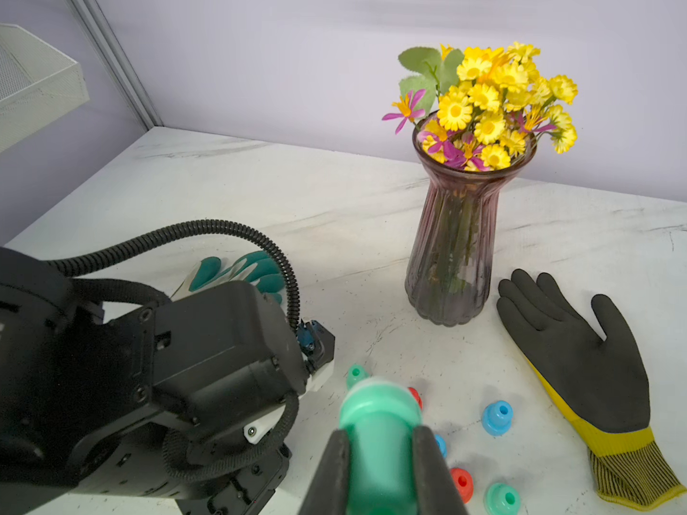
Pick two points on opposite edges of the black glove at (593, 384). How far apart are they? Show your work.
True size ≈ 9.9 cm
Edge pixels: (556, 405), (641, 358)
Size in the image = √((641 - 556)² + (405 - 358)²) = 97 px
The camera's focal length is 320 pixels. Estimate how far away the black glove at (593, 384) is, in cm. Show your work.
Distance from the camera = focal length × true size / size in the image = 320 × 9.9 / 97 = 32.7 cm
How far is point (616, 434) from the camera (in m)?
0.304
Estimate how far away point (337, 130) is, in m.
0.627
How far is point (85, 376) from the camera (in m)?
0.138
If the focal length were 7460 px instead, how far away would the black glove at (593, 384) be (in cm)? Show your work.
Distance from the camera = focal length × true size / size in the image = 7460 × 9.9 / 97 = 761.4 cm
